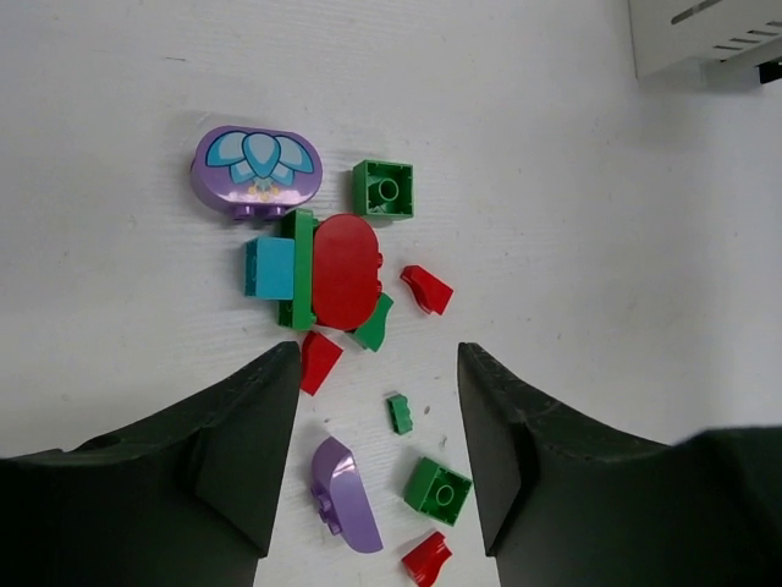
**Is the purple half-round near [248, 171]'s pixel column index in the image lower than the green brick near [397, 402]'s?**
yes

**After a 180-degree roll of the camera about its lens axis, is the green brick near [397, 402] pictured to the right or left of the purple half-round?**
left

